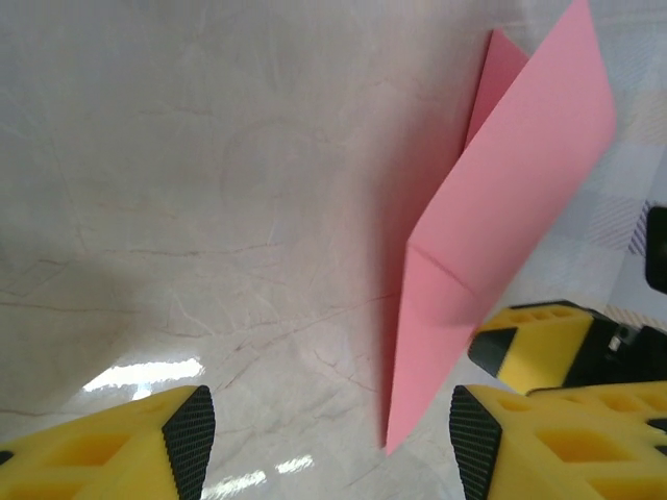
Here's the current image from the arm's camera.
need to line up on the paper at (500, 209), how much each way
(in centimeters)
=> You'd go 8.7 centimeters to the right and 0.1 centimeters up.
what is distance of the paper at (500, 209) to the camera
(in centimeters)
=> About 20.5 centimeters from the camera.
